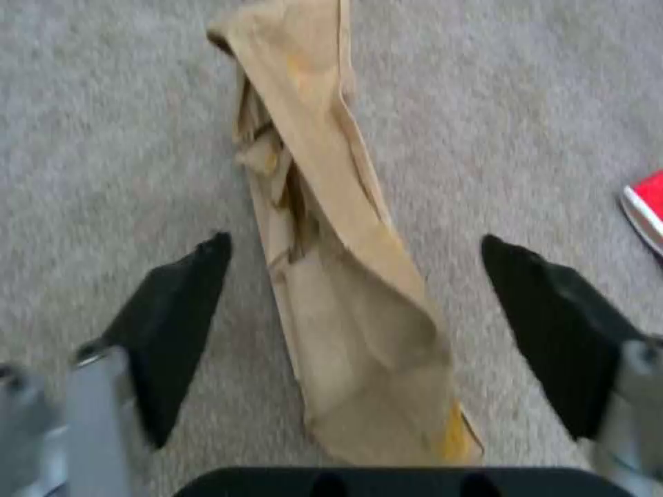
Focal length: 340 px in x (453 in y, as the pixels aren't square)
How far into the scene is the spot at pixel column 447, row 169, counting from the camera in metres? 0.248 metres
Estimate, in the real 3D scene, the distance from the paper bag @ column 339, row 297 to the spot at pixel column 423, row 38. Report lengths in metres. 0.222 metres
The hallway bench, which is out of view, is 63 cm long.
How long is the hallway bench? 63 cm
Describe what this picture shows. A crumpled brown paper bag with yellowish stains lies between the dark fingers of a gripper, with part of a red and white object at the right edge.
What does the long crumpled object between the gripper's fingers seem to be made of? Brown paper
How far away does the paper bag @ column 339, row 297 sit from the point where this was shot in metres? 0.140 metres
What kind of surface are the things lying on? A greyish carpet
